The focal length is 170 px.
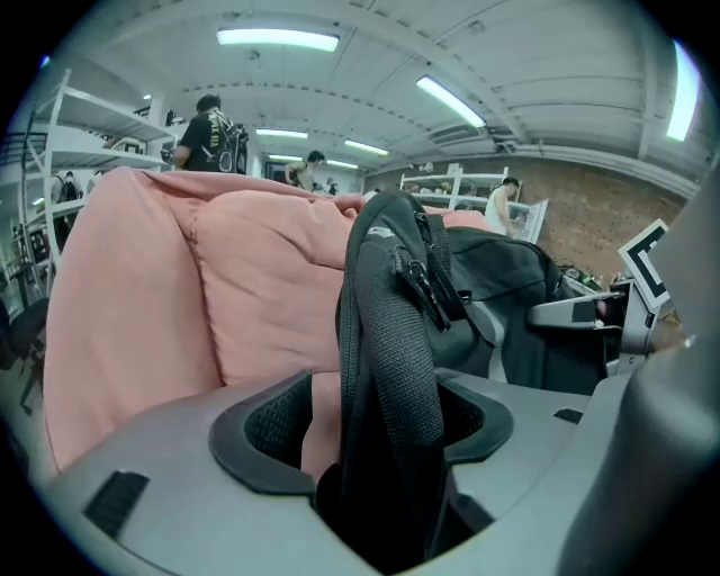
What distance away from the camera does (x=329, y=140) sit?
4.133m

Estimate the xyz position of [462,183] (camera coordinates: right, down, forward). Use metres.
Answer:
(2.136, -2.226, 3.062)

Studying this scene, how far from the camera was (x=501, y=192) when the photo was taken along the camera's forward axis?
1.615m

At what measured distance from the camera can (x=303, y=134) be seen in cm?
312.5

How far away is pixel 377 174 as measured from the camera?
5.366 meters

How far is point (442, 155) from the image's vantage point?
351.9 centimetres

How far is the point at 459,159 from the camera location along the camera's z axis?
10.281 feet

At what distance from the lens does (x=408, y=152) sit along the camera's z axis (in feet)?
13.869

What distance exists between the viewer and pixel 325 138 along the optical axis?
13.291 feet

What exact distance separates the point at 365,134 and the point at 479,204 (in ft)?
11.099

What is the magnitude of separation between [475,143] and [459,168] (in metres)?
0.619

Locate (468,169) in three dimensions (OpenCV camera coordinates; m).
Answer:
(2.319, -2.614, 2.999)

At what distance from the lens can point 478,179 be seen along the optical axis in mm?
2468

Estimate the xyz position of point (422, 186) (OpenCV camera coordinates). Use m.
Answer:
(1.565, -2.706, 4.073)
